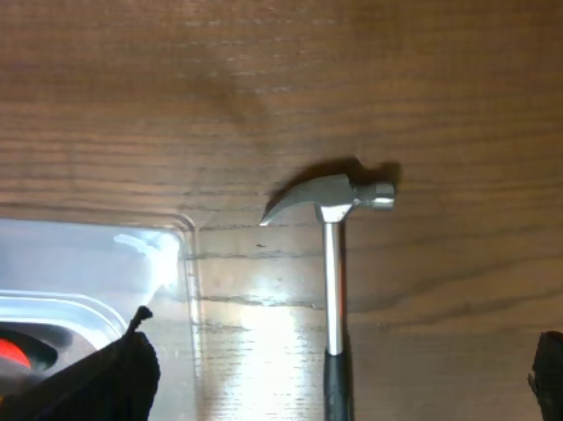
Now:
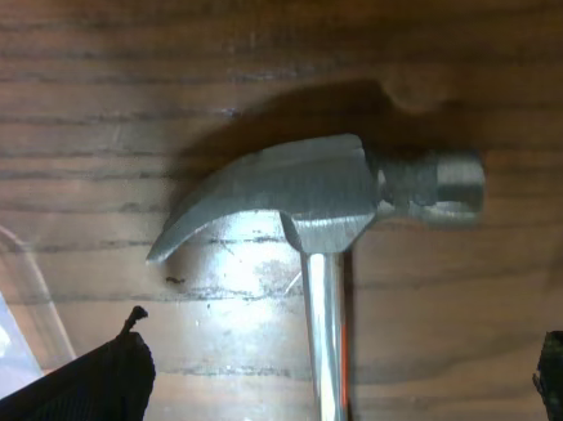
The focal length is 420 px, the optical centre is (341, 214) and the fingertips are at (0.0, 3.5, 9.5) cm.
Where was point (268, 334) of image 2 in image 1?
[302, 278]
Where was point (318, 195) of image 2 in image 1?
[330, 195]
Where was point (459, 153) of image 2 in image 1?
[384, 181]
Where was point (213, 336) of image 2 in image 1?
[274, 281]
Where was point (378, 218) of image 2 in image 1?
[354, 205]
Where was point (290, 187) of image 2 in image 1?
[318, 193]
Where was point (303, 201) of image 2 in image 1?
[324, 198]
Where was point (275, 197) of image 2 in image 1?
[313, 197]
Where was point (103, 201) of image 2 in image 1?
[236, 205]
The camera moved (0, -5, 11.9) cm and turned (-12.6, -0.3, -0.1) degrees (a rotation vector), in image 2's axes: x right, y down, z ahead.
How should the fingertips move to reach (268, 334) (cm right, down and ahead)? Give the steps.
Match in image 1: (302, 278)
Lens distortion: small
Corrected for the turn = (302, 278) rotated by (12.6, 0.3, 0.1) degrees = (305, 185)
Parallax in y = 185 - 334 = -149 px
Pixels from centre = 185 - 214 = -29 px
Depth = (focal length × move down - pixels from centre × move ahead) / parallax = (420 × (-5) - (-29) × 11.9) / (-149) = (-2100 - (-345.1)) / (-149) = -1754.9 / (-149) = 11.8 cm
Right of the camera = (x - centre x) × depth / focal length = (268 - 341) × 11.8 / 420 = -2.1 cm
Down from the camera = (y - centre y) × depth / focal length = (334 - 214) × 11.8 / 420 = 3.4 cm
Offset = (right, down, depth) - fingertips = (-2.1, 3.4, 11.8) - (0.0, 3.5, 9.5) = (-2.1, -0.1, 2.3) cm
Between the fingers? no
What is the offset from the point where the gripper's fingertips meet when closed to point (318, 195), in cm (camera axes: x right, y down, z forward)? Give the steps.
Match in image 1: (330, 195)
Lens distortion: small
Corrected for the turn = (330, 195) rotated by (12.6, 0.3, 0.1) degrees = (332, 100)
Parallax in y = 100 - 195 = -95 px
Pixels from centre = 100 - 214 = -114 px
Depth = (focal length × move down - pixels from centre × move ahead) / parallax = (420 × (-5) - (-114) × 11.9) / (-95) = (-2100 - (-1356.6)) / (-95) = -743.4 / (-95) = 7.8 cm
Right of the camera = (x - centre x) × depth / focal length = (318 - 341) × 7.8 / 420 = -0.4 cm
Down from the camera = (y - centre y) × depth / focal length = (195 - 214) × 7.8 / 420 = -0.4 cm
Offset = (right, down, depth) - fingertips = (-0.4, -0.4, 7.8) - (0.0, 3.5, 9.5) = (-0.4, -3.9, -1.7) cm
Between the fingers? no
